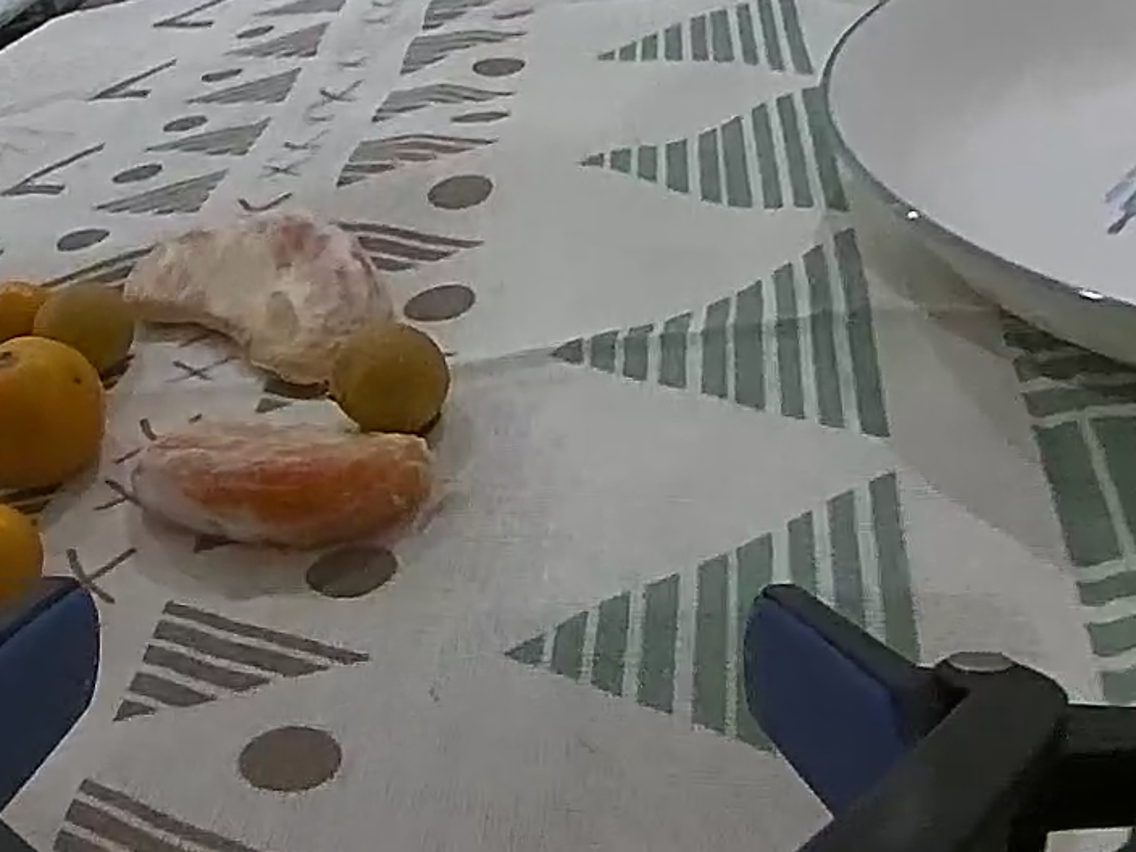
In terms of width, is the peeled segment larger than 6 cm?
no
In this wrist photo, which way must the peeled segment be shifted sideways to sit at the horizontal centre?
right
